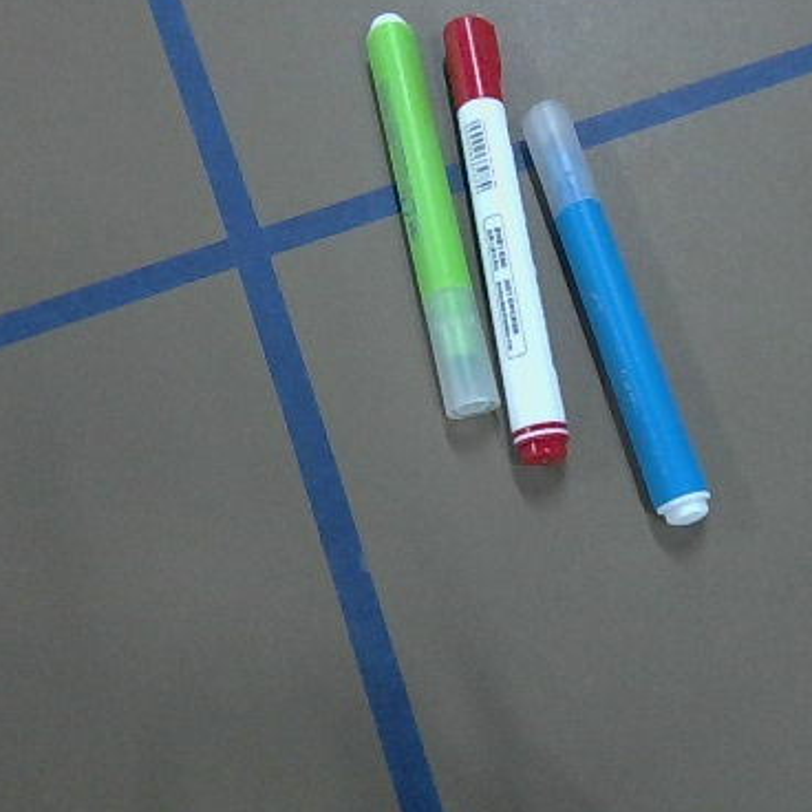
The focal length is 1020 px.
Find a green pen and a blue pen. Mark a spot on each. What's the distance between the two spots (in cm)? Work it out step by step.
Green pen: pixel (418, 157), depth: about 30.9 cm
Blue pen: pixel (671, 473), depth: about 27.6 cm
Gap across the image: about 11.6 cm
Depth gap = 30.9 - 27.6 = 3.3 cm
Straight-line distance = sqrt(gap across the image^2 + depth gap^2) = sqrt(11.6^2 + 3.3^2) = 12.1 cm
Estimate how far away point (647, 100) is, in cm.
33.0
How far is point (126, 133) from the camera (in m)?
0.32
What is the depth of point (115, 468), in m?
0.29
